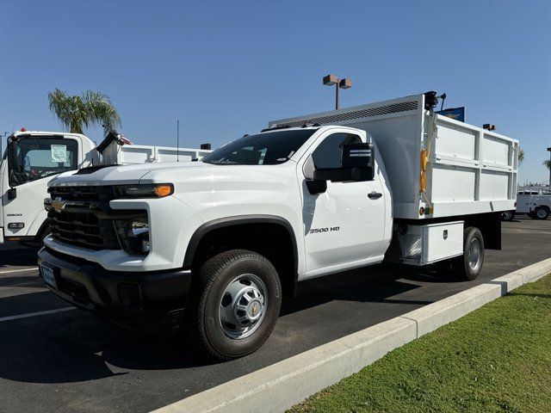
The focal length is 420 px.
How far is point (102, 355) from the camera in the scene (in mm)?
3586

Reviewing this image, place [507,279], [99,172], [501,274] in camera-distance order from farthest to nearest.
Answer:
[501,274] → [507,279] → [99,172]

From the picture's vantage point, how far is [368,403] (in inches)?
108

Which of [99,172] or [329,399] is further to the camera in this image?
[99,172]

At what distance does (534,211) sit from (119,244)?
29897mm

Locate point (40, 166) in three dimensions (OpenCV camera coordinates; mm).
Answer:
(-4349, -742, 7762)

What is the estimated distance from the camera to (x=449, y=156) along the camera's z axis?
559 centimetres

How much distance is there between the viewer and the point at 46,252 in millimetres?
3822

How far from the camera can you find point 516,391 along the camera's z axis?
2.93 meters

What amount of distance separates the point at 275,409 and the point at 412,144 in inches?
140

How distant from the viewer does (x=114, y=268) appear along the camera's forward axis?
2873mm

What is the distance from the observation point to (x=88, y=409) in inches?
107

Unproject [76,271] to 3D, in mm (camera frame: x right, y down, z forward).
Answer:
(-1459, 476, 3064)

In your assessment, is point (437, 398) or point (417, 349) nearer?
point (437, 398)

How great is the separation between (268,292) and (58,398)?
1.69 meters

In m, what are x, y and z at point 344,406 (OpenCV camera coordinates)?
(0.45, 1.30, 2.71)

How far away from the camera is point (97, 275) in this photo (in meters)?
2.91

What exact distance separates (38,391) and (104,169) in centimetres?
168

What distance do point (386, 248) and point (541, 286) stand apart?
2655mm

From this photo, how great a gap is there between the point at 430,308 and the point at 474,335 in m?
0.49

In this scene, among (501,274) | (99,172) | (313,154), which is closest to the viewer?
(99,172)

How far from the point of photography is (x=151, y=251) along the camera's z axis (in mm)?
2855

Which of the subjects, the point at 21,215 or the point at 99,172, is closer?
the point at 99,172
